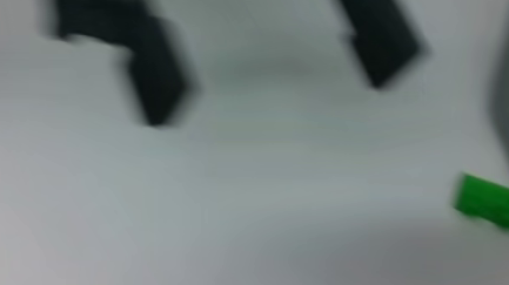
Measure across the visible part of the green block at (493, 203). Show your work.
True size ≈ 1.7 cm
Opposite edges: (488, 221), (500, 186)
Apparent size = √((500 − 488)² + (221 − 186)²) = 37 px
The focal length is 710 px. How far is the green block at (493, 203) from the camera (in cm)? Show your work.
Distance = focal length × true size / apparent size = 710 × 1.7 / 37 = 32.6 cm
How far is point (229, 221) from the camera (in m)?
0.319
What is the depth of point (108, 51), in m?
0.402
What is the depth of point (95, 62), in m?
0.394
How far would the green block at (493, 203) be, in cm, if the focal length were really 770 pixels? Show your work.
Distance = focal length × true size / apparent size = 770 × 1.7 / 37 = 35.4 cm
